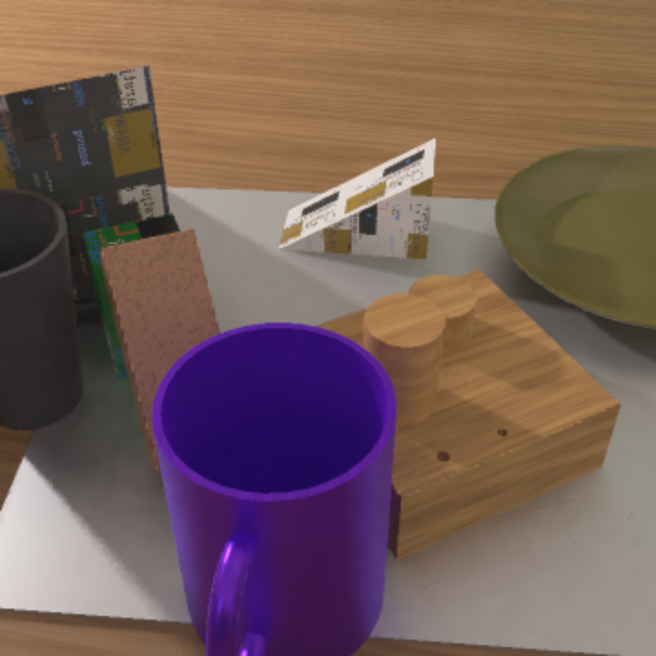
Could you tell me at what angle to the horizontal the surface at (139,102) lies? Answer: 90°
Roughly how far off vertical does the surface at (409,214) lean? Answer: 0°
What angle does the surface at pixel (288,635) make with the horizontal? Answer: 90°
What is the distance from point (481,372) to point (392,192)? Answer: 6 inches
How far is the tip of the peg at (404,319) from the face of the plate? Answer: 2 inches
